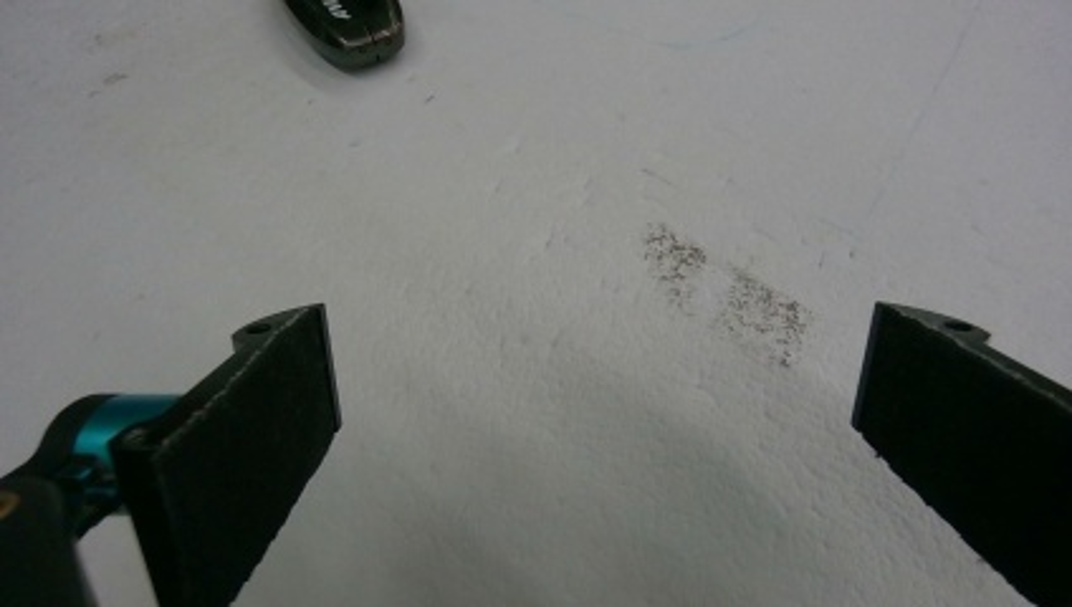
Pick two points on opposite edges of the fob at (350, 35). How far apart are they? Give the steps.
Physical size ~ 3.5 cm
Edge pixels: (309, 35), (403, 35)
Size in pixels = 403 - 309 = 94 px
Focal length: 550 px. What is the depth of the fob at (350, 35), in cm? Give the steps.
Distance from the camera = focal length * physical size / size in pixels = 550 * 3.5 / 94 = 20.5 cm
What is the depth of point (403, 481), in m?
0.126
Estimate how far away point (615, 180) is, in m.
0.175
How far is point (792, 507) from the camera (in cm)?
12.0
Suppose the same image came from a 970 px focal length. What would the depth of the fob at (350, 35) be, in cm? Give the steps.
Distance from the camera = focal length * physical size / size in pixels = 970 * 3.5 / 94 = 36.1 cm
